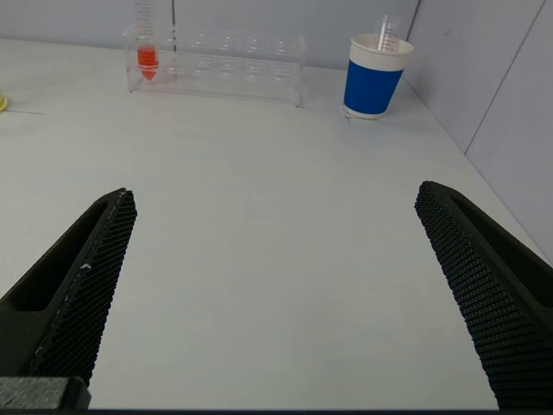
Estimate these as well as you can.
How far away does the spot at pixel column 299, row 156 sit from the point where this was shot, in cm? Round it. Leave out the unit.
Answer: 42
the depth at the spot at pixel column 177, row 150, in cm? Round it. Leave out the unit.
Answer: 40
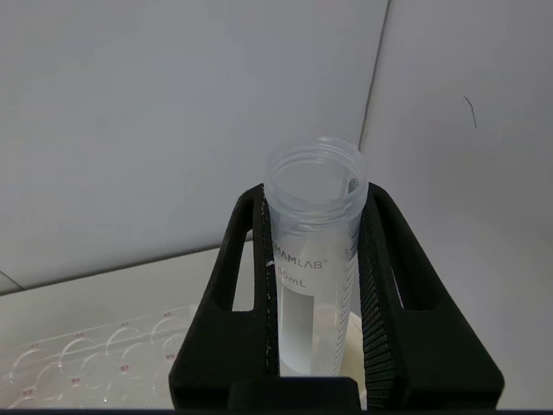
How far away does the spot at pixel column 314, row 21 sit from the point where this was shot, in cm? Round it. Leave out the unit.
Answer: 28
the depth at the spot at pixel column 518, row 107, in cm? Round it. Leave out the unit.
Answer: 19
